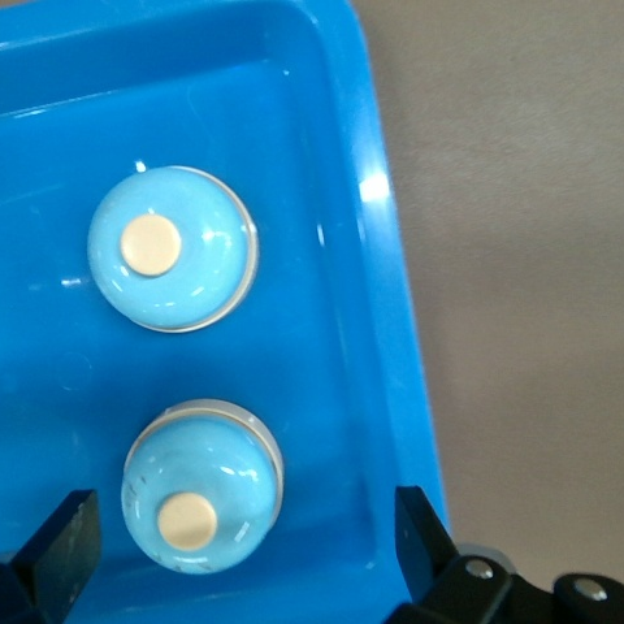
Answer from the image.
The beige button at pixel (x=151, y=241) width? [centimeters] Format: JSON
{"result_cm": 2.0}
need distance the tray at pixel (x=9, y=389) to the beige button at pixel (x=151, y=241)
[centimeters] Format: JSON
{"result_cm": 10.4}
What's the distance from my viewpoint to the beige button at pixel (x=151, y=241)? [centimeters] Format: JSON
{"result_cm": 16.7}
